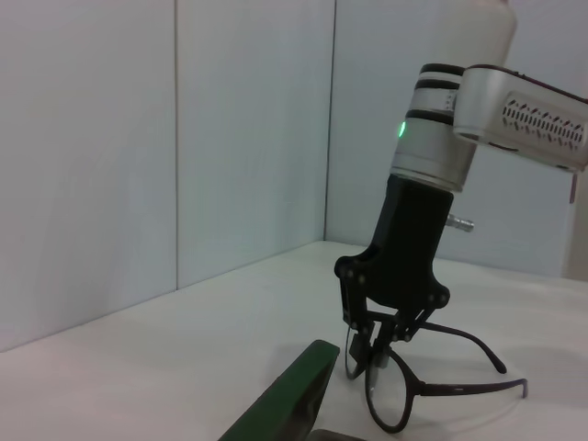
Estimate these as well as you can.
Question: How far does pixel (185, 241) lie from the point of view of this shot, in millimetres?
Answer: In camera coordinates, pixel (185, 241) has a depth of 688 millimetres.

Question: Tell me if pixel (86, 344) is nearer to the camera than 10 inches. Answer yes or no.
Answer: No.

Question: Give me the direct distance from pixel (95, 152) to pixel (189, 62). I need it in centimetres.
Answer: The Euclidean distance from pixel (95, 152) to pixel (189, 62) measures 17.3 centimetres.

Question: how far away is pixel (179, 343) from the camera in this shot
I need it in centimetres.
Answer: Pixel (179, 343) has a depth from the camera of 54.2 centimetres.

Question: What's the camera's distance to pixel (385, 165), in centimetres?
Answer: The camera is separated from pixel (385, 165) by 94.9 centimetres.

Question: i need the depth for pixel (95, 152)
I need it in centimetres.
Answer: In this image, the depth of pixel (95, 152) is roughly 55.5 centimetres.

